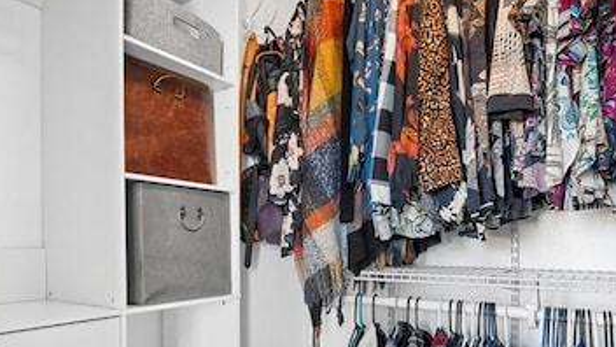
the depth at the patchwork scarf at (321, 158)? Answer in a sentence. The patchwork scarf at (321, 158) is at a depth of 1.45 m.
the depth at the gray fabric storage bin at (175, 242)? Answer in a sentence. The gray fabric storage bin at (175, 242) is at a depth of 1.29 m.
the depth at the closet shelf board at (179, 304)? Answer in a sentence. The closet shelf board at (179, 304) is at a depth of 1.30 m.
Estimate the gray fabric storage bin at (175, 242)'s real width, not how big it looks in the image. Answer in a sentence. The real-world width of the gray fabric storage bin at (175, 242) is close to 0.28 m.
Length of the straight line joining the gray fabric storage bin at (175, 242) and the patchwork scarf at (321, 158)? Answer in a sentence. The straight-line distance between the gray fabric storage bin at (175, 242) and the patchwork scarf at (321, 158) is 0.45 m.
